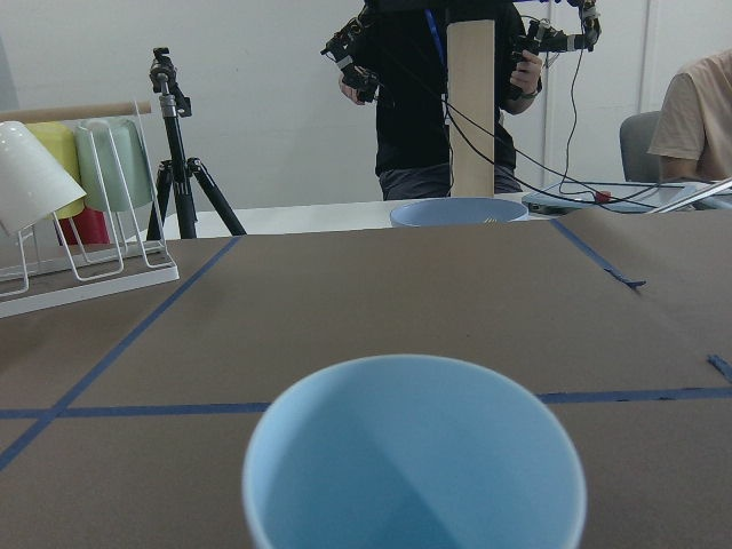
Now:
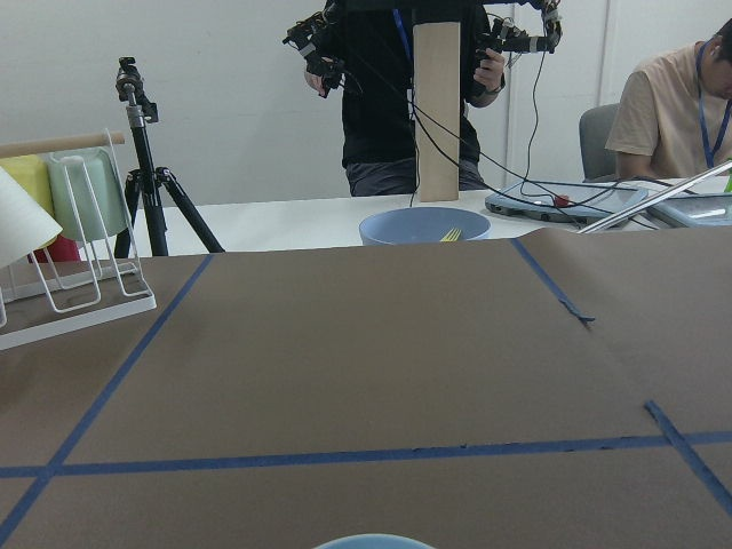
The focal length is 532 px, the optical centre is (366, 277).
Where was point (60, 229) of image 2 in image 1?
[83, 193]
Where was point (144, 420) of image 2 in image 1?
[155, 371]
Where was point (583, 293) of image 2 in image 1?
[631, 262]
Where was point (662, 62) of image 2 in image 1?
[707, 63]
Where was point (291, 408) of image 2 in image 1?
[310, 361]
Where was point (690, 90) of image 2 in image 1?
out of view
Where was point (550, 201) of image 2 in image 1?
[591, 198]
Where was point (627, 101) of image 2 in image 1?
[670, 104]
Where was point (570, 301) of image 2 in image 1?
[616, 269]
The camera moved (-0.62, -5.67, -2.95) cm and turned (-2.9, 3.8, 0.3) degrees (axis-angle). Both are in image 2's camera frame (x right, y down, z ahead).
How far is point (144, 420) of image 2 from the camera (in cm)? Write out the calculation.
Same point in image 1: (155, 371)
Lens distortion: small
With the camera's turn undone = (155, 371) rotated by (2.9, -3.8, -0.3) degrees = (115, 347)
Shift in y = 347 − 420 = -73 px
Pixels from centre = 347 − 277 = 70 px
Depth = (focal length × move down − pixels from centre × move ahead) / shift = (532 × (-5.67) − 70 × (-2.95)) / (-73) = (-3016.44 − (-206.5)) / (-73) = -2809.94 / (-73) = 38.5 cm
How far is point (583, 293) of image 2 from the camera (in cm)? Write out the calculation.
Same point in image 1: (631, 262)
Lens distortion: small
With the camera's turn undone = (631, 262) rotated by (2.9, -3.8, -0.3) degrees = (589, 235)
Shift in y = 235 − 293 = -58 px
Pixels from centre = 235 − 277 = -42 px
Depth = (focal length × move down − pixels from centre × move ahead) / shift = (532 × (-5.67) − (-42) × (-2.95)) / (-58) = (-3016.44 − 123.9) / (-58) = -3140.34 / (-58) = 54.1 cm
